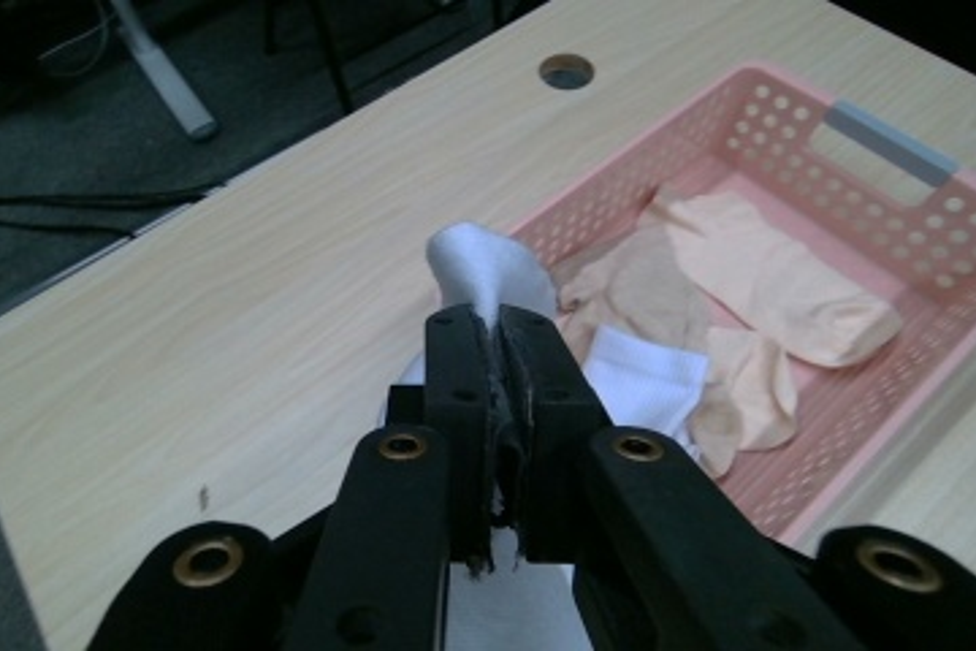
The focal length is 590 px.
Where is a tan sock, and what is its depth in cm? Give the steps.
Position in the image: (746, 264)
Edge pixels: (660, 198), (872, 354)
Size in pixels = √((872 - 660)² + (354 - 198)²) = 263 px
True size ≈ 17.0 cm
Depth = focal length × true size / size in pixels = 590 × 17.0 / 263 = 38.1 cm
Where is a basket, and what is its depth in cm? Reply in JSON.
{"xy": [923, 250], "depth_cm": 38.2}
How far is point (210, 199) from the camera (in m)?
0.48
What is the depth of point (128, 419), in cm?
39.7
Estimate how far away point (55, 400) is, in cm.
40.7
